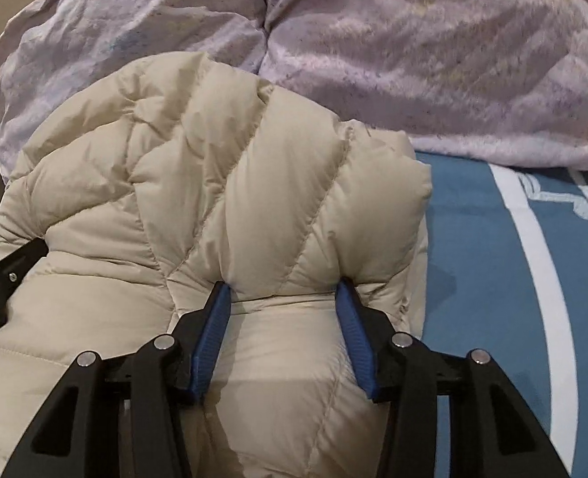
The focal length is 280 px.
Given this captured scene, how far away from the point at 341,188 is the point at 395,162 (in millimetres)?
23

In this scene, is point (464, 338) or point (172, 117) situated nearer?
point (172, 117)

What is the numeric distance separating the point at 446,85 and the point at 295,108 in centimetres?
16.8

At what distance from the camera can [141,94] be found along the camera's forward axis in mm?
105

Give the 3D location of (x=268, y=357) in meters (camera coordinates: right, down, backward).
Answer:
(-0.009, 0.043, -0.093)

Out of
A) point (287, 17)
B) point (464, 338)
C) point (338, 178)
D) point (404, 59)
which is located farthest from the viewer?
point (287, 17)

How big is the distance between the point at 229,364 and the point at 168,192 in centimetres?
6.9

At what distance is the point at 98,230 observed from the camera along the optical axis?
98mm

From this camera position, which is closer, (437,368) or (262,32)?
(437,368)

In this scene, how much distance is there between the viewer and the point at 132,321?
9.6 cm

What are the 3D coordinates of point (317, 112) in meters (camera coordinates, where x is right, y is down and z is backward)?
(0.010, -0.049, -0.099)

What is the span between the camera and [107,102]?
10.3 centimetres

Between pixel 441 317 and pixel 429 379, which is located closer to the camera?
pixel 429 379

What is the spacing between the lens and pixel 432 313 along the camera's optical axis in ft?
0.461

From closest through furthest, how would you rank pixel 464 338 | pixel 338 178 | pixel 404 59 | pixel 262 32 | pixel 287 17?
pixel 338 178 < pixel 464 338 < pixel 404 59 < pixel 287 17 < pixel 262 32

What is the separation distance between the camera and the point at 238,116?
9.9cm

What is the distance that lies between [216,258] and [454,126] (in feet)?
0.746

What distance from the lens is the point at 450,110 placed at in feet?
0.632

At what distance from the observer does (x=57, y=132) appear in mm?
99

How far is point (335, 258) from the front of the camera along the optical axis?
0.338 feet

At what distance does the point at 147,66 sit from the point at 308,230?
11.8 centimetres

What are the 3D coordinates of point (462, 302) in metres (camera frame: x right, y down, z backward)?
(0.100, 0.039, -0.140)

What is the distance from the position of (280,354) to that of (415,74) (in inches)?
8.80
